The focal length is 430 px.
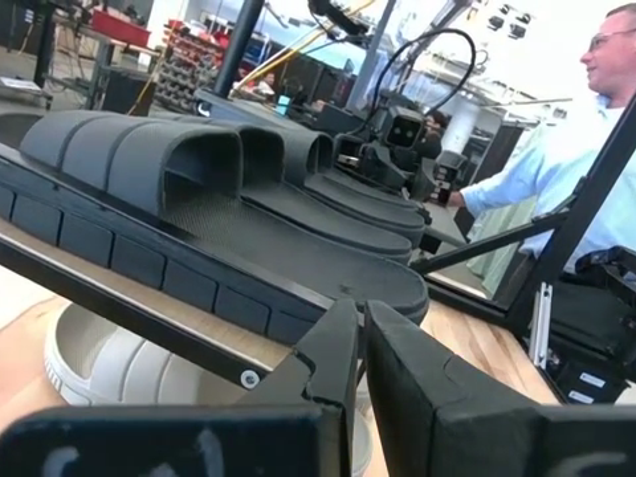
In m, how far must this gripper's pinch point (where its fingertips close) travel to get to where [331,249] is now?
0.125

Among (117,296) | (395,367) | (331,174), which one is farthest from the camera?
(331,174)

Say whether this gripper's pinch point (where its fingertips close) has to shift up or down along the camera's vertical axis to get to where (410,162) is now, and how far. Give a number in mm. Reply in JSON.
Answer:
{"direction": "up", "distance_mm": 116}

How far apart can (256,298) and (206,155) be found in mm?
100

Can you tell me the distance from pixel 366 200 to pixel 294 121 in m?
0.974

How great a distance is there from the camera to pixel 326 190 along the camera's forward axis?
1.212 ft

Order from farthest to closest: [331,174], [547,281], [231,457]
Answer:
[547,281]
[331,174]
[231,457]

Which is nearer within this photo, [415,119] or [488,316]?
[415,119]

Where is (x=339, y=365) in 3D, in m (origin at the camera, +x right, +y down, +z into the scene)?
(0.004, 0.020, 0.069)

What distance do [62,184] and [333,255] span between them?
0.415 ft

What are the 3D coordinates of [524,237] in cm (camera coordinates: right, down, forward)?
(35.3, -0.1, 72.8)

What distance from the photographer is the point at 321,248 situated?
231 millimetres

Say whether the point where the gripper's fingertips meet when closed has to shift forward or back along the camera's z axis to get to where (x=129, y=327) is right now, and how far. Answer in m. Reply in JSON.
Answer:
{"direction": "forward", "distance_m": 0.059}

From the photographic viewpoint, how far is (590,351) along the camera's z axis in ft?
2.853

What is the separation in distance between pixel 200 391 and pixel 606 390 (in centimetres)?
91.9

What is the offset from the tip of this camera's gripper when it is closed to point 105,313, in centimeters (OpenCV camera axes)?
(-9.5, 1.0, 6.0)

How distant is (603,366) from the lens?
2.836ft

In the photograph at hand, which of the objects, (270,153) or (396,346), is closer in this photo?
(396,346)

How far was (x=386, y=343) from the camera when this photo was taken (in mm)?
81

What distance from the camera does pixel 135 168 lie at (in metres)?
0.167

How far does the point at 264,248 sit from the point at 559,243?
67.7 centimetres

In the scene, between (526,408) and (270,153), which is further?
(270,153)

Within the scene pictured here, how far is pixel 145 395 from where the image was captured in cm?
29.7

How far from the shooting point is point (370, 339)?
0.297 feet

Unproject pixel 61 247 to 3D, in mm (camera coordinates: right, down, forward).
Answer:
(-107, 4, 178)

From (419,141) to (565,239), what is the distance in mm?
353

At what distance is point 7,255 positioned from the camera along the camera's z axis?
0.566ft
